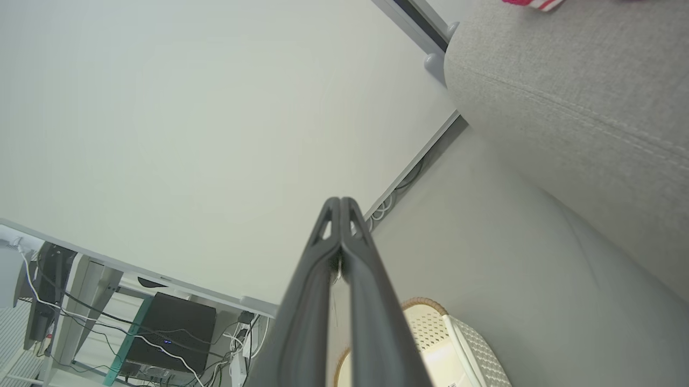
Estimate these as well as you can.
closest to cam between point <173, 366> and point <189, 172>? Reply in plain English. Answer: Pretty sure it's point <189, 172>.
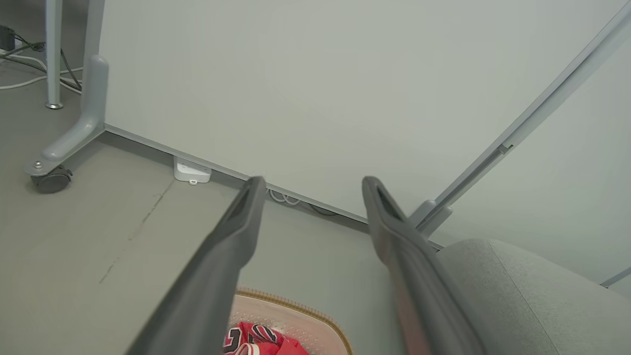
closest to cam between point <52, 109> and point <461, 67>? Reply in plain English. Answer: Pretty sure it's point <461, 67>.
